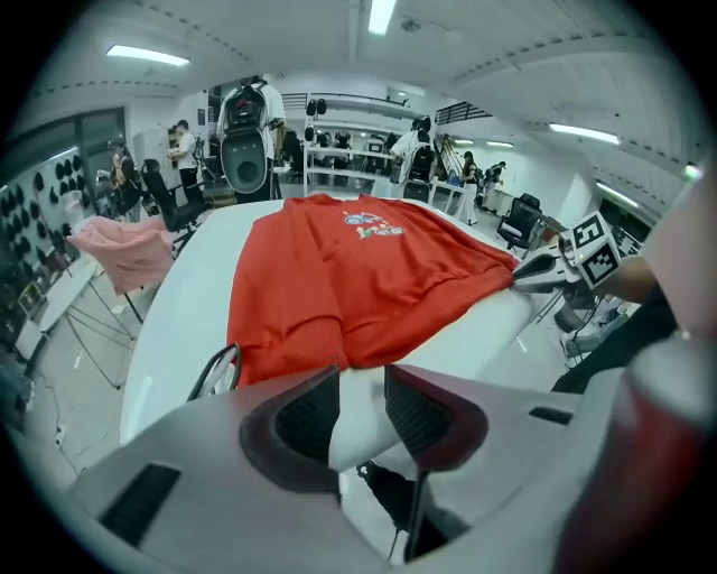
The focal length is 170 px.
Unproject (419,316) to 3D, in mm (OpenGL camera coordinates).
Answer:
(66, -38, -183)

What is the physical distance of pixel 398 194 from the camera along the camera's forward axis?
2.034 metres

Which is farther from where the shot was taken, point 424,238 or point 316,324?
point 424,238

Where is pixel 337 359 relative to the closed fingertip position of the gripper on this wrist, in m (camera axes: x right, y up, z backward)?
(-0.029, -0.016, -0.035)

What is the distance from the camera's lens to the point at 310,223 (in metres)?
0.316

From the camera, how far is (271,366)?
5.19 inches

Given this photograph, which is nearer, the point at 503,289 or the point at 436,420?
the point at 436,420

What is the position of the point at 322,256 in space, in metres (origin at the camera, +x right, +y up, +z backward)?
(-0.056, 0.039, -0.239)

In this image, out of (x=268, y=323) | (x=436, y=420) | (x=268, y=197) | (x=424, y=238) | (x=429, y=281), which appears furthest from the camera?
(x=268, y=197)

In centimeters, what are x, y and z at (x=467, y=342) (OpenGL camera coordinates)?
(12.2, -6.8, -16.9)

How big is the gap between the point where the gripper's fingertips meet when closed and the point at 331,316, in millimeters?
74

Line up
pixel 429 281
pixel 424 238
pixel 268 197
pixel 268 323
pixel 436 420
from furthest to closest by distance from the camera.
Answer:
pixel 268 197
pixel 424 238
pixel 429 281
pixel 268 323
pixel 436 420

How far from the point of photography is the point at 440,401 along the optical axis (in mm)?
63

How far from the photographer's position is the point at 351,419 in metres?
0.108

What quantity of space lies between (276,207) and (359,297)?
0.399 m

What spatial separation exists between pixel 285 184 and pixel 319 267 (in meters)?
4.103

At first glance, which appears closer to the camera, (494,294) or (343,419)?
(343,419)

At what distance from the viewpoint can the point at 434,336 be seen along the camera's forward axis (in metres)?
0.172

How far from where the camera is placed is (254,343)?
0.457 feet

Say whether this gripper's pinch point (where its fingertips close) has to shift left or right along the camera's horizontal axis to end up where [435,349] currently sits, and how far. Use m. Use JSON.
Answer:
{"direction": "right", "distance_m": 0.069}

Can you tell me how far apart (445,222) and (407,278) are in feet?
0.879

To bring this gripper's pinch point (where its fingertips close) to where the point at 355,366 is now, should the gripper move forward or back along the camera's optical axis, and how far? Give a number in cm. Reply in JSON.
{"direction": "forward", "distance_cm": 3.5}

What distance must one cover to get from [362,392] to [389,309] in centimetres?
9.5

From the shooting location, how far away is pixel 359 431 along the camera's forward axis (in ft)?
0.337

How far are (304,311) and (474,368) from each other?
189mm

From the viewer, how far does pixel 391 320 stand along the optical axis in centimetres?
18.2

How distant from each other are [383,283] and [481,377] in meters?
0.157
